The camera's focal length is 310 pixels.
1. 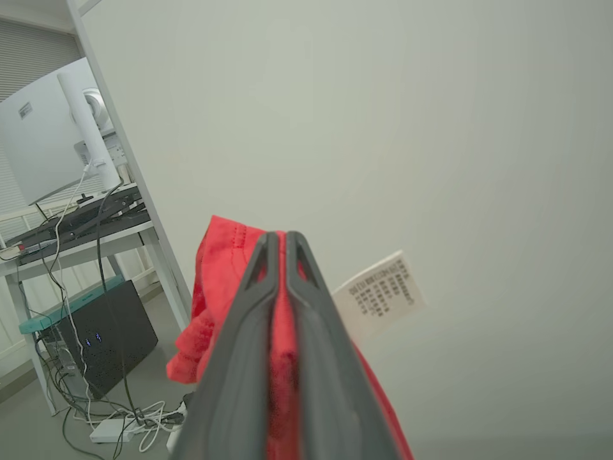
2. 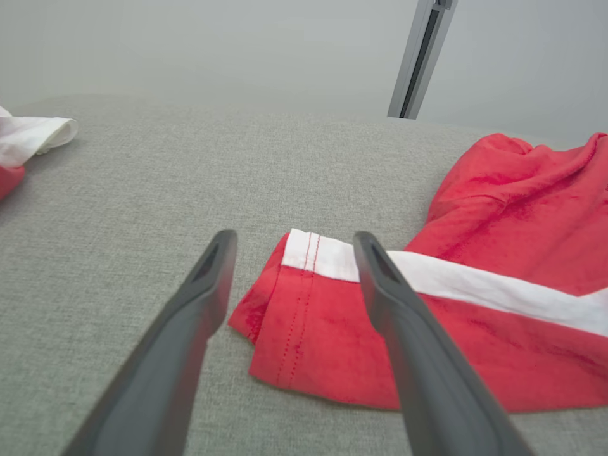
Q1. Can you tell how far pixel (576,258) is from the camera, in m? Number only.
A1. 0.183

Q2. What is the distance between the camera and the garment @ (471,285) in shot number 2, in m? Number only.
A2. 0.145

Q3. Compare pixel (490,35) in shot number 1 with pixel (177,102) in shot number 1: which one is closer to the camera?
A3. pixel (490,35) in shot number 1

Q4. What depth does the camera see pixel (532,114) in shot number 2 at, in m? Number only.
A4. 0.667

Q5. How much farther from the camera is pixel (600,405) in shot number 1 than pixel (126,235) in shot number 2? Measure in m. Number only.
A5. 0.355

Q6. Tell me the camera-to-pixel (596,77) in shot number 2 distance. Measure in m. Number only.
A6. 0.604

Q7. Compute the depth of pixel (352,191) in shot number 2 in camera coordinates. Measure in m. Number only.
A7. 0.242

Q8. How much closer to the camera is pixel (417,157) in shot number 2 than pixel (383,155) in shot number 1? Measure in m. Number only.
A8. 0.252

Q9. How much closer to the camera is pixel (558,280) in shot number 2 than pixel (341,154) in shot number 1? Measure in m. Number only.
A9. 0.393

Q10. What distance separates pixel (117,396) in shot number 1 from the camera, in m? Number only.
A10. 1.306

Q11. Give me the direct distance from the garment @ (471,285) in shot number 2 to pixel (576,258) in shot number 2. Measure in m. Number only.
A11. 0.096

